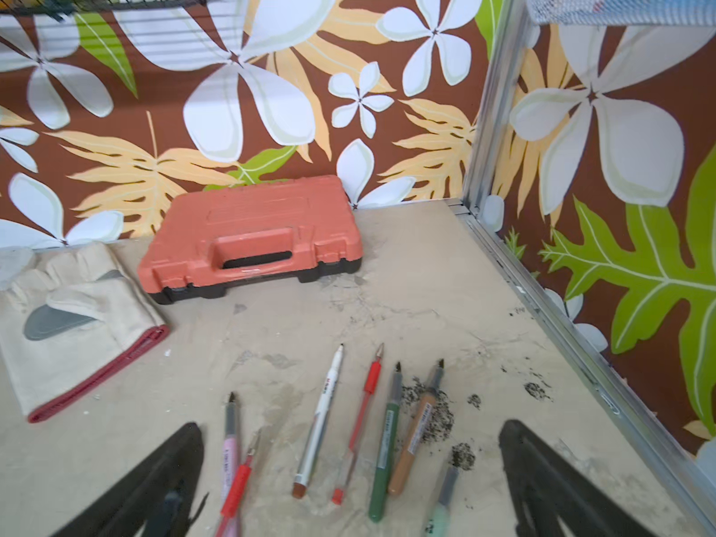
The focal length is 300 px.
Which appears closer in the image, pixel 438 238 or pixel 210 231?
pixel 210 231

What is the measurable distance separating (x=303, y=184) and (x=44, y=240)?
44.8 cm

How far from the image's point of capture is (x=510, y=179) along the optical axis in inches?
19.55

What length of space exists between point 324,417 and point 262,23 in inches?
17.15

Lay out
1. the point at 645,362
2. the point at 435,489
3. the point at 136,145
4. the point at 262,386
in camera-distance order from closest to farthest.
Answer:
the point at 435,489 → the point at 262,386 → the point at 645,362 → the point at 136,145

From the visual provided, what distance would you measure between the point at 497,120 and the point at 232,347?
0.487 meters

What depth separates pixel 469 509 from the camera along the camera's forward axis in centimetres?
22.4

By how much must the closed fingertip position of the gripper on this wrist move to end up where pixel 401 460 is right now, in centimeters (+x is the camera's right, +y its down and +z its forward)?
(3.7, 9.0, 14.4)

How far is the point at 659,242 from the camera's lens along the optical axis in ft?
0.943

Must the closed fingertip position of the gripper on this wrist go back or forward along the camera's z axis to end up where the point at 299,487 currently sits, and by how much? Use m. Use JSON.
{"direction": "forward", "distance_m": 0.132}

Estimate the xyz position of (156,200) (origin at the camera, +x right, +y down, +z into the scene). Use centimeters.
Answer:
(-33.2, -10.5, 48.5)

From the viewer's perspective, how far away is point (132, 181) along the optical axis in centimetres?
45.9

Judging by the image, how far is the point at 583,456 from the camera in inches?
9.77

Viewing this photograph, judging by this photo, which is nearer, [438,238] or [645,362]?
[645,362]

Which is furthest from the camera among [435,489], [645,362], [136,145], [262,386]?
[136,145]

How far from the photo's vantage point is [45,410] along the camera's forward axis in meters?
0.266

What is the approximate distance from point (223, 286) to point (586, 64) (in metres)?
0.476

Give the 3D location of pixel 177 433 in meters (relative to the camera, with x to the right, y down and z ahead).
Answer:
(-0.050, 0.043, 0.082)

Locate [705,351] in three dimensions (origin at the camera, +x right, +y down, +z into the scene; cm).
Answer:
(29.2, 6.5, 26.4)

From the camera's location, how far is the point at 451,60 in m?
0.445

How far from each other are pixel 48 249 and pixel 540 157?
2.542 ft

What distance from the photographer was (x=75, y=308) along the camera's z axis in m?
0.343

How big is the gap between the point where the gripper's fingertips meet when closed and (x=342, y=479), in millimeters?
173

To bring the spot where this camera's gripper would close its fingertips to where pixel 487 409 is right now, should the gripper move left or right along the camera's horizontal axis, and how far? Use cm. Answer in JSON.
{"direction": "right", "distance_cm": 11.8}

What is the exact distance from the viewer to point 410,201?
0.574m

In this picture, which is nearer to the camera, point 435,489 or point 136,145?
point 435,489

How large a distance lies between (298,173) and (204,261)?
227 millimetres
